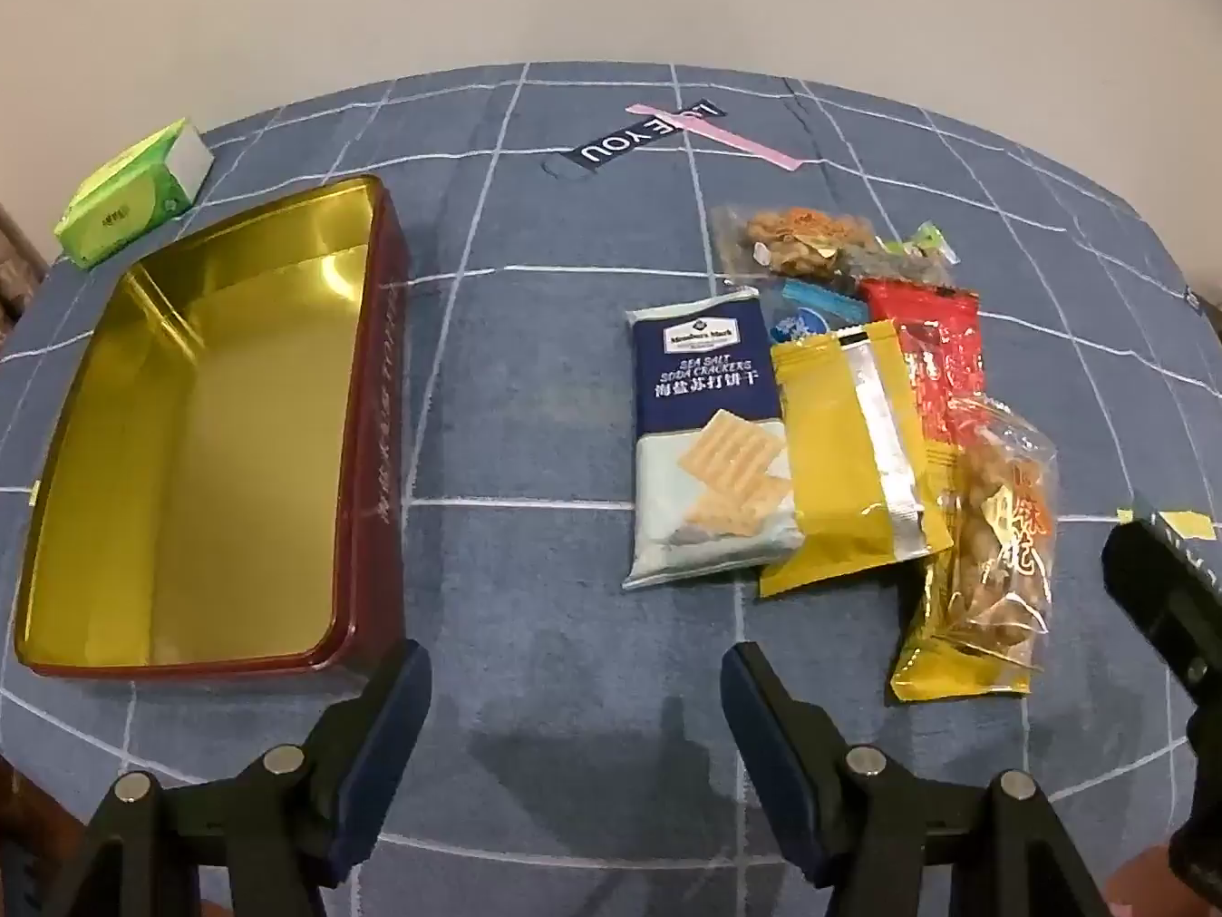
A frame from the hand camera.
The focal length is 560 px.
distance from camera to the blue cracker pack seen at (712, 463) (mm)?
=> About 184 millimetres.
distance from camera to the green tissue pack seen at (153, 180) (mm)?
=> About 293 millimetres.
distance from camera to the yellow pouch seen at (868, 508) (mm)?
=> About 169 millimetres.
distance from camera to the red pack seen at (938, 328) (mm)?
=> About 191 millimetres.
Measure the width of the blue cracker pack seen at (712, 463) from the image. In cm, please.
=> 5.3 centimetres, roughly.
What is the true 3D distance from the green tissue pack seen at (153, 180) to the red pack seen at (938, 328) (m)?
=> Looks like 0.529 metres.
